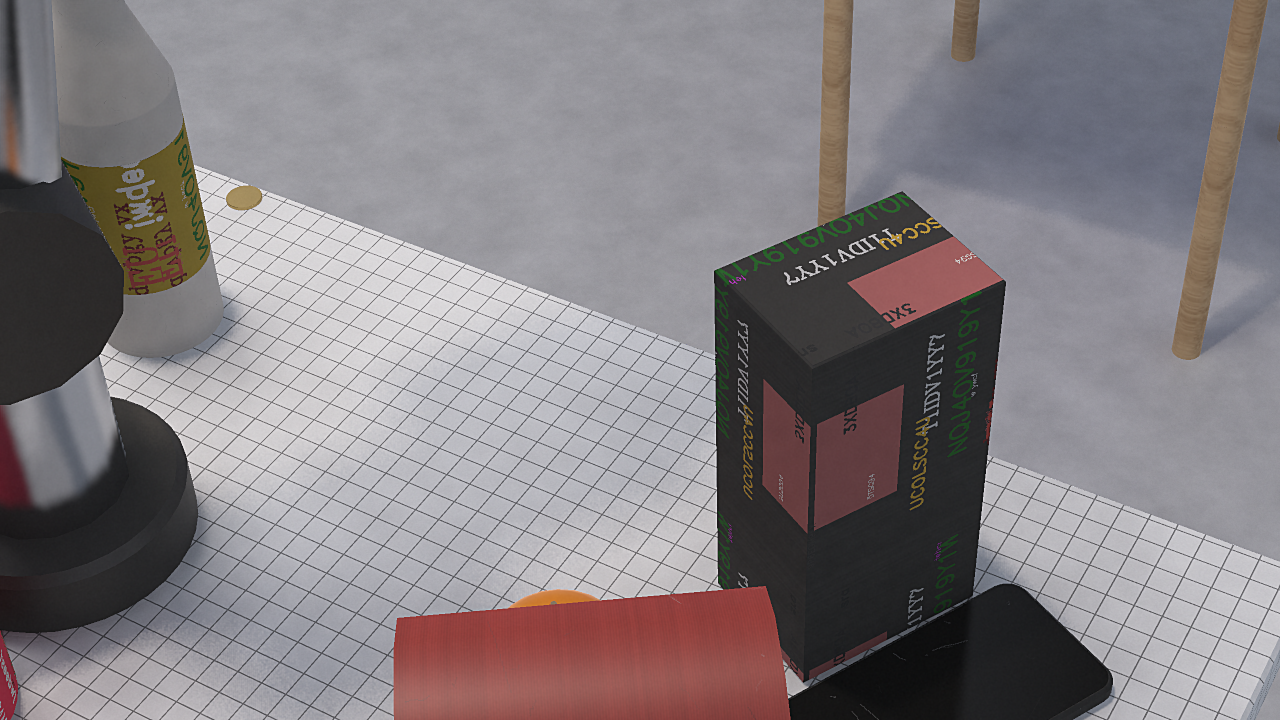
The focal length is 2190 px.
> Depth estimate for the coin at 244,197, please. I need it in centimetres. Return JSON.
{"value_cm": 113.5}
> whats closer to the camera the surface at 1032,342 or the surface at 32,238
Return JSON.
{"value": "surface at 32,238"}
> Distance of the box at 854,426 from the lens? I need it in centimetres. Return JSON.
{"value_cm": 80.5}
